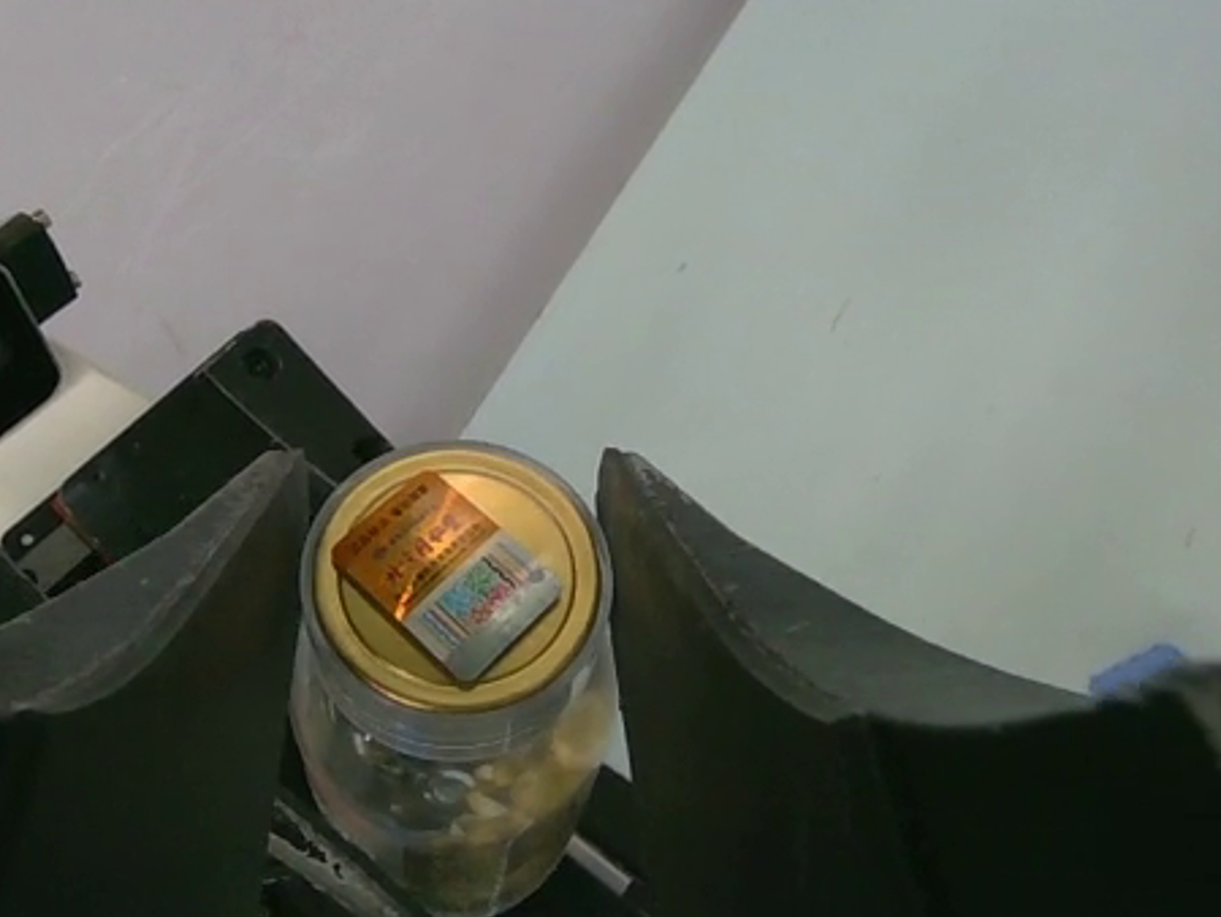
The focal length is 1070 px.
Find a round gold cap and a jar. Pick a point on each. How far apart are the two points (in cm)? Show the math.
Round gold cap: at (527, 500), depth ≈ 14.1 cm
Jar: at (454, 774), depth ≈ 14.1 cm
Difference across the image ≈ 3.8 cm
Depth difference = 14.1 − 14.1 = 0.0 cm
Total distance = √(difference across the image² + depth difference²) = √(3.8² + 0.0²) = 3.8 cm
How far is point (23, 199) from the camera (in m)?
0.64
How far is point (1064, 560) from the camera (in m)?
0.51
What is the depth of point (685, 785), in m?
0.10
